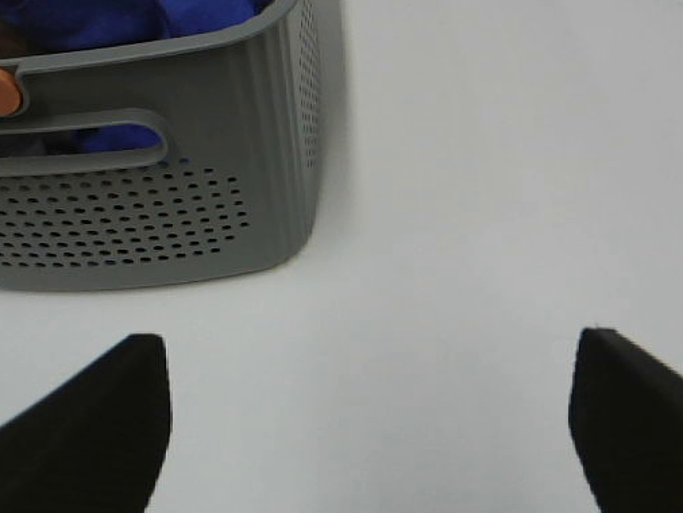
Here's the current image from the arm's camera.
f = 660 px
Between the surface at (x=469, y=286) and the surface at (x=375, y=141), the greater distance from the camera belongs to the surface at (x=375, y=141).
Between the surface at (x=373, y=131) and the surface at (x=208, y=458), the greater distance from the camera belongs to the surface at (x=373, y=131).
Between the surface at (x=556, y=189) and the surface at (x=311, y=479), the greater distance from the camera belongs to the surface at (x=556, y=189).
